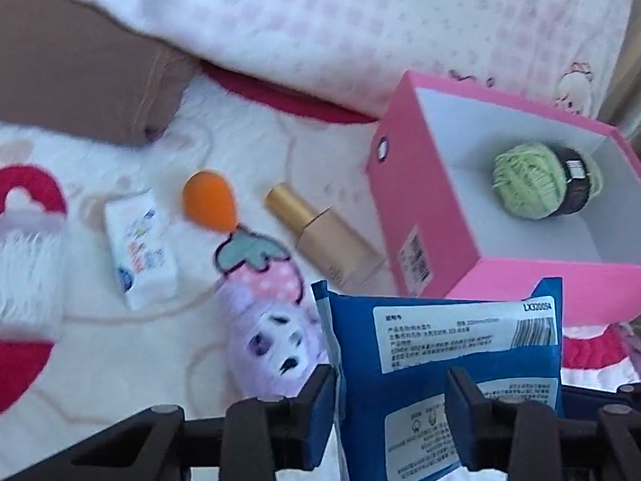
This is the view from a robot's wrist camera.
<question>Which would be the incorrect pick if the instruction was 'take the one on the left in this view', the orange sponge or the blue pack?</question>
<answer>the blue pack</answer>
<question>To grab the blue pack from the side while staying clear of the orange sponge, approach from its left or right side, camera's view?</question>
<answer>right</answer>
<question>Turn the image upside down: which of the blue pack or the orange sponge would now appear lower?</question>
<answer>the orange sponge</answer>
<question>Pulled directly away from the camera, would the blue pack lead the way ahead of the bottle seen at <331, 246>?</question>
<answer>no</answer>
